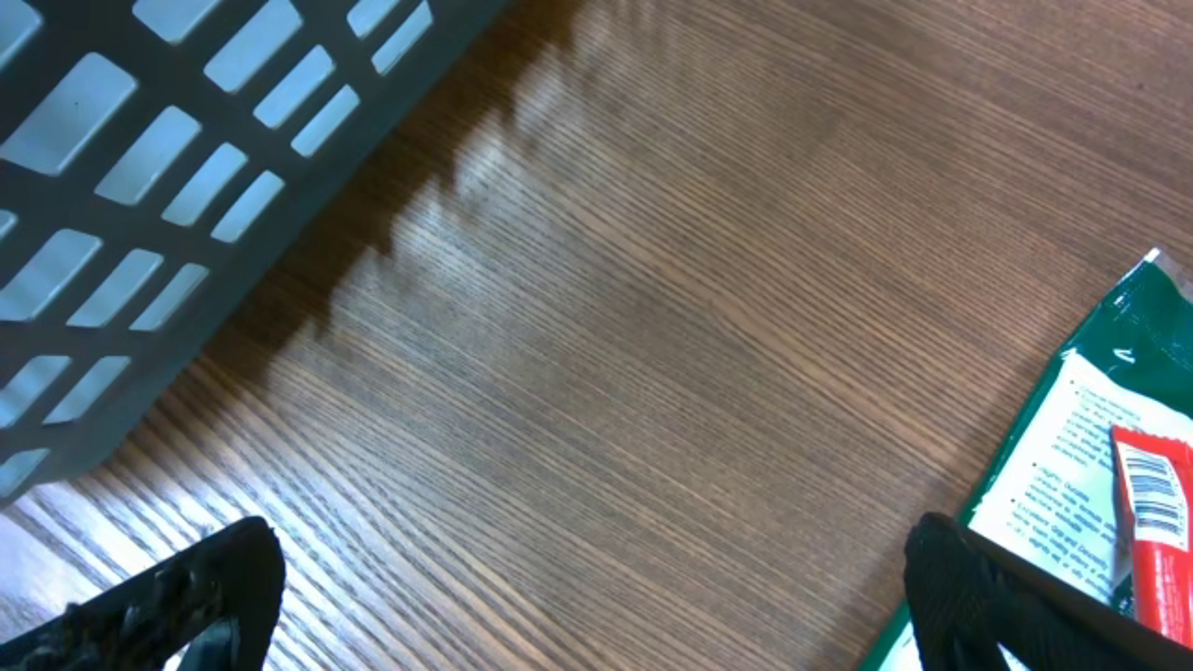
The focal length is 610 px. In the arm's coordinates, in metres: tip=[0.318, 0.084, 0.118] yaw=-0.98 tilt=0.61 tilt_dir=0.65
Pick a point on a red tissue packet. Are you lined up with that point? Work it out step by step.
Red tissue packet: at (1152, 457)
Spot straight below the gripper: (609, 483)
Offset right in the picture ≈ 0.183 m
Offset up in the picture ≈ 0.012 m
Picture right, in the arm's axes = (cos(yaw), sin(yaw)) = (cos(-0.98), sin(-0.98)) = (0.557, -0.830)
Picture up, in the arm's axes = (-sin(yaw), cos(yaw)) = (0.830, 0.557)
Move = offset right * picture right + offset up * picture up = 0.183 * (0.557, -0.830) + 0.012 * (0.830, 0.557) = (0.112, -0.145) m
Target = tip + move = (0.318, 0.084) + (0.112, -0.145) = (0.430, -0.061) m
Distance to move = sqrt(0.112^2 + (-0.145)^2) = 0.183 m
Lined up (within 0.02 m)? 0.183 >= 0.02, so no
